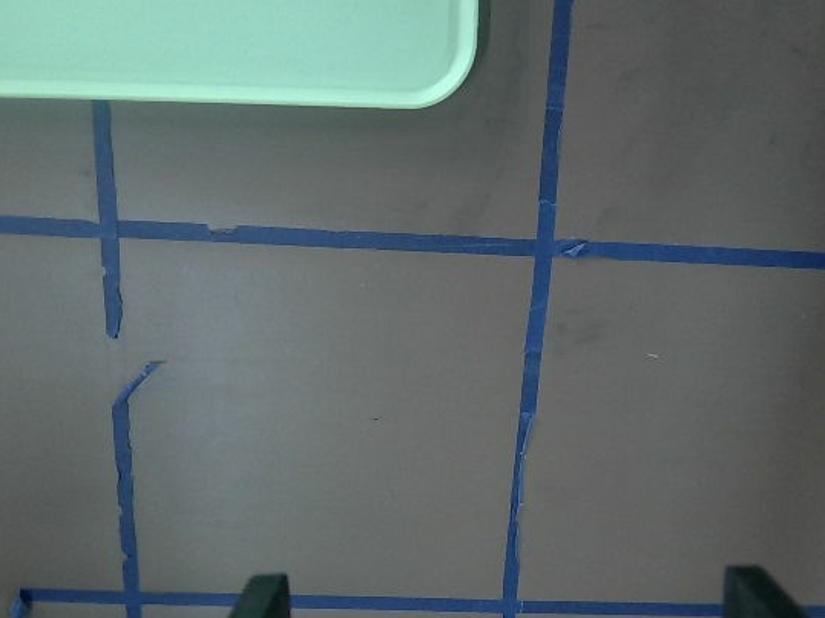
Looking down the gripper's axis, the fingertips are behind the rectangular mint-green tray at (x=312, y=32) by 8.9 inches.
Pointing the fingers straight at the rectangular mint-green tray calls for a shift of 3.3 inches left and 7.4 inches up.
